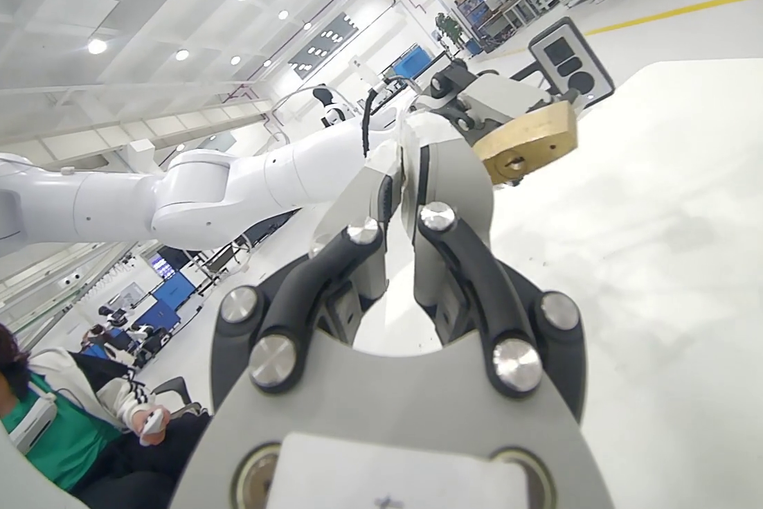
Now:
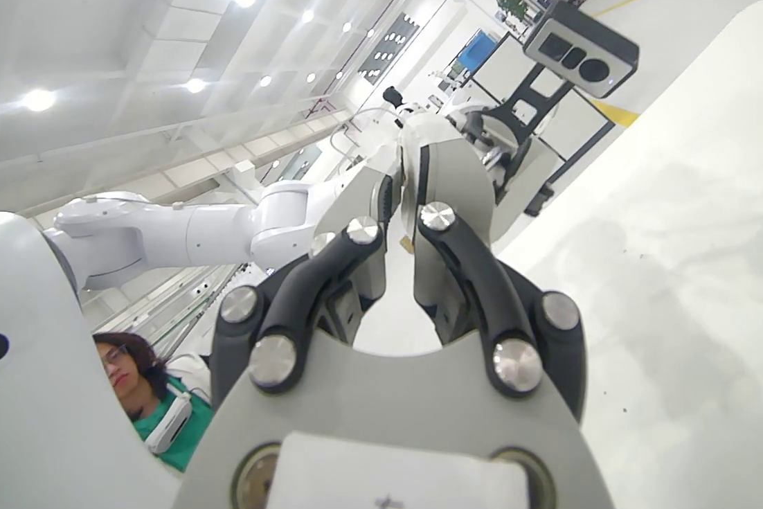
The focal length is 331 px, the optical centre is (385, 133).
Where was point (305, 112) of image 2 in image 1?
[223, 96]
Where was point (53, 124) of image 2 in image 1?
out of view
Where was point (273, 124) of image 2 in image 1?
[187, 104]
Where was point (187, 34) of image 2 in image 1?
out of view
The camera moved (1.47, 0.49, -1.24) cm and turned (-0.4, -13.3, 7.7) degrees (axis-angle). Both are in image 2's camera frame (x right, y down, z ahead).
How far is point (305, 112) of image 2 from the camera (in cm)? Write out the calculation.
Match in image 1: (223, 96)
Lens distortion: small
With the camera's turn undone = (223, 96) rotated by (0.4, 13.3, -7.7) degrees = (306, 112)
Shift in x = 306 - 305 = 1 px, too small to triangulate
Depth by eye ≈ 679.1 cm
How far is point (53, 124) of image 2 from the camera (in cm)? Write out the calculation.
Match in image 1: out of view, so can't triangulate
Depth by eye ≈ 302.2 cm
